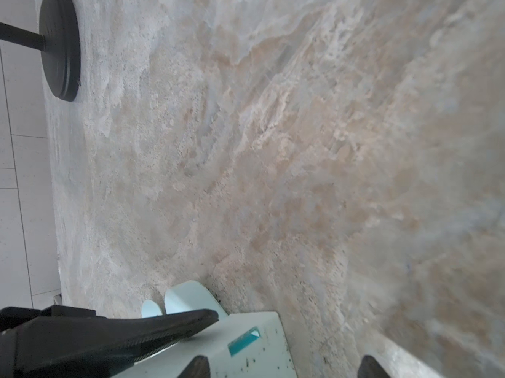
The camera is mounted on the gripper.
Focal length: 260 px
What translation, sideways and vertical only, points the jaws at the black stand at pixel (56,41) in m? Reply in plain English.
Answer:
0.259 metres left and 0.133 metres up in the end effector's frame.
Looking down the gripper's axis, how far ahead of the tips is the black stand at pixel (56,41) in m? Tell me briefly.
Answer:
Approx. 0.307 metres.
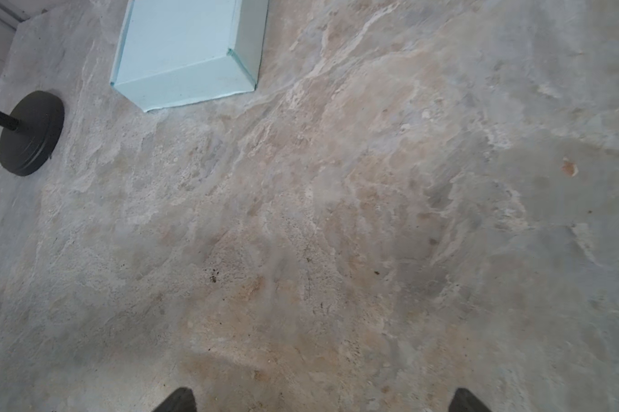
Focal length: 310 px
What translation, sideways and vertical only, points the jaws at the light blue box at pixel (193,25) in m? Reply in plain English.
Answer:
0.109 metres left and 0.121 metres up in the end effector's frame.
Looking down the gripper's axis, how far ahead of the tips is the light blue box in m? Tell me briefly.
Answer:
Approx. 0.275 metres.
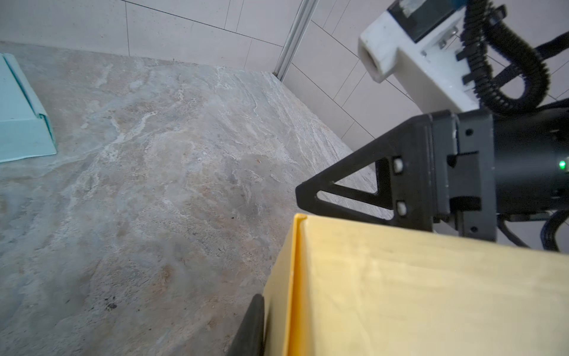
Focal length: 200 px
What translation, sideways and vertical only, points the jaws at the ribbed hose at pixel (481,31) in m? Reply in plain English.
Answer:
0.128 metres right and 0.114 metres up in the end effector's frame.
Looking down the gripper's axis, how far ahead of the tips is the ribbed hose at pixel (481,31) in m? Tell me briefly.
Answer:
Approx. 0.086 metres.
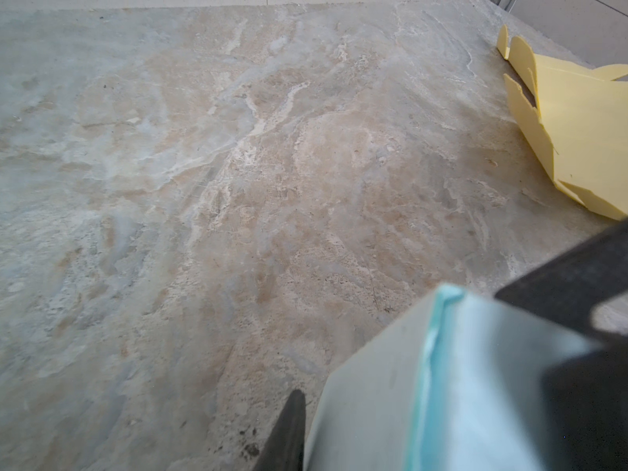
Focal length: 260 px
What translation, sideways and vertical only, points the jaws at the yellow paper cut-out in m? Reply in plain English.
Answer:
0.288 metres right and 0.055 metres up in the end effector's frame.
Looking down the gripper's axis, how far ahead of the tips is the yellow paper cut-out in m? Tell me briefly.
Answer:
Approx. 0.221 metres.
